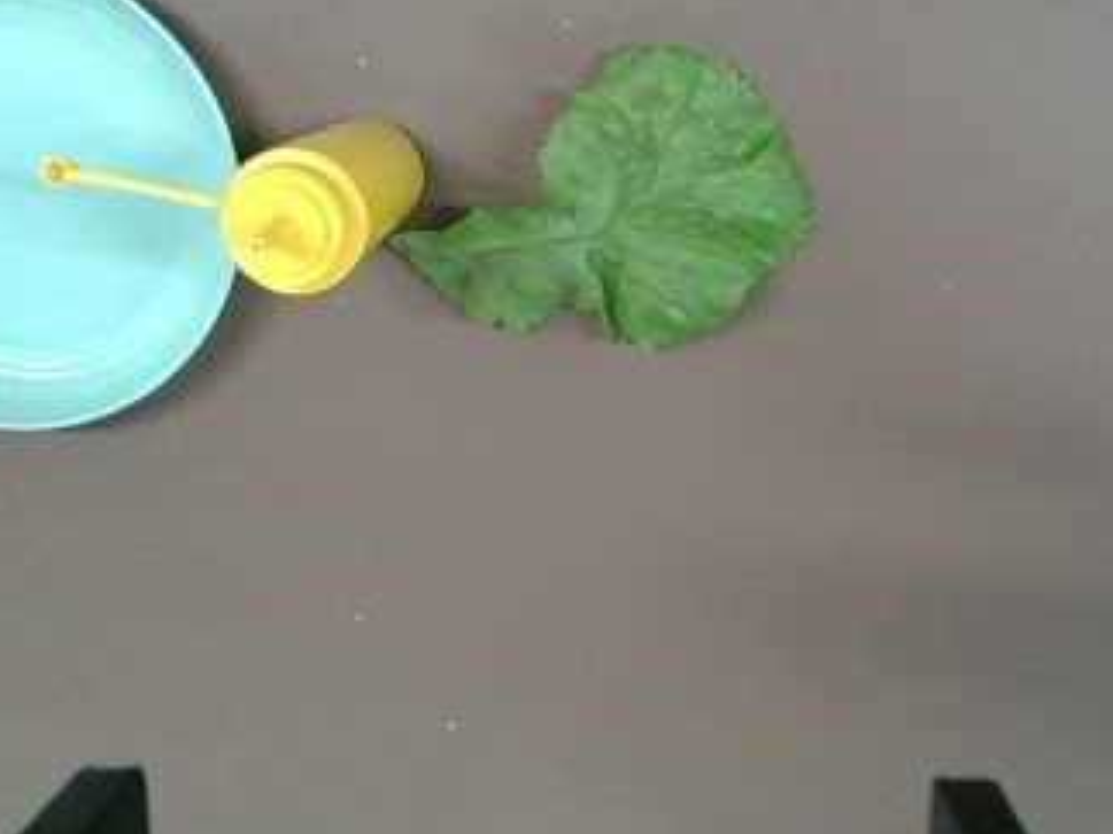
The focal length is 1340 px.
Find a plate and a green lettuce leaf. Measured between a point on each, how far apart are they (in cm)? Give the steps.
Plate: pixel (5, 301), depth ≈ 57.0 cm
Green lettuce leaf: pixel (673, 205), depth ≈ 55.2 cm
Offset across the image ≈ 28.9 cm
Depth offset = 57.0 - 55.2 = 1.8 cm
Total distance = √(offset across the image² + depth offset²) = √(28.9² + 1.8²) = 29.0 cm
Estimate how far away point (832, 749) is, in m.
0.617
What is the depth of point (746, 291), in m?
0.557
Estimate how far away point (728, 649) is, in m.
0.607
